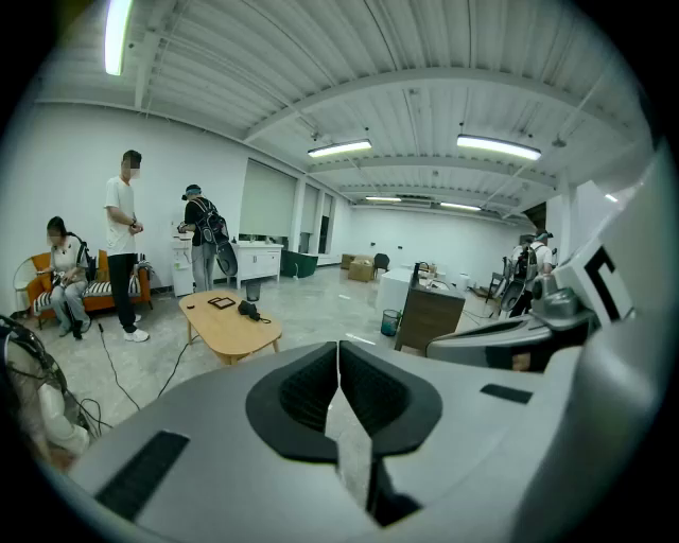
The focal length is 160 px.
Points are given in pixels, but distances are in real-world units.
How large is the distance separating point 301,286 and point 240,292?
1127 mm

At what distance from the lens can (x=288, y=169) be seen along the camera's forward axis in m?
3.367

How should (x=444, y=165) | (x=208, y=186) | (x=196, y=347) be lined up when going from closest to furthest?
(x=196, y=347), (x=208, y=186), (x=444, y=165)

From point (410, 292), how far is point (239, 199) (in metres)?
3.094

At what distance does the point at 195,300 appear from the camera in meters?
1.031

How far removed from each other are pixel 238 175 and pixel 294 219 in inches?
70.13

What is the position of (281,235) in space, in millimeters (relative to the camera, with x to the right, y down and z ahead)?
(-1416, -837, 3821)

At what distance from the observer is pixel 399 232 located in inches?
205.93

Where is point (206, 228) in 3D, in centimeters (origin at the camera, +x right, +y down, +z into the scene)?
(-150.4, -46.8, 149.3)

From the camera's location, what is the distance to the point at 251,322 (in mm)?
959

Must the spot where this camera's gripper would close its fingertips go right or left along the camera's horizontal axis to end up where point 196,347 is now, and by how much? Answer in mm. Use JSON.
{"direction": "left", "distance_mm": 1235}

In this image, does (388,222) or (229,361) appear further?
(388,222)

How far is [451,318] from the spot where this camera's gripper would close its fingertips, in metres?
1.377

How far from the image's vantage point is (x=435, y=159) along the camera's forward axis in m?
2.294

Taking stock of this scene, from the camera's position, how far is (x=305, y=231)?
15.016 feet

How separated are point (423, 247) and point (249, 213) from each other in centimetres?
509.1

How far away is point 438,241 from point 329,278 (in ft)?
12.430

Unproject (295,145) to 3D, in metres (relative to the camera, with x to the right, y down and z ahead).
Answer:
(-0.853, -2.455, 2.656)

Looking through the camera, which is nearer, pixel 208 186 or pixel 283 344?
pixel 283 344

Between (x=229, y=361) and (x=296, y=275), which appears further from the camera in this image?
(x=296, y=275)

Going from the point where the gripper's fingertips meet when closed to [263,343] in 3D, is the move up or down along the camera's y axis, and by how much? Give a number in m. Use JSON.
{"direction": "down", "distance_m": 0.358}

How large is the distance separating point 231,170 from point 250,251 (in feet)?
4.984

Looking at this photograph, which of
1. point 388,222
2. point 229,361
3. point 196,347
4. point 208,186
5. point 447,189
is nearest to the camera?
point 229,361

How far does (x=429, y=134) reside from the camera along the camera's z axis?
69.85 inches

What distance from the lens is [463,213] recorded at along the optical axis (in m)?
4.188

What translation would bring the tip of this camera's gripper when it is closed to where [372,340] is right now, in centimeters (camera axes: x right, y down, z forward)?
(36.9, 73.5, 154.7)

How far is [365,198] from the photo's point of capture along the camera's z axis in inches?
209.90
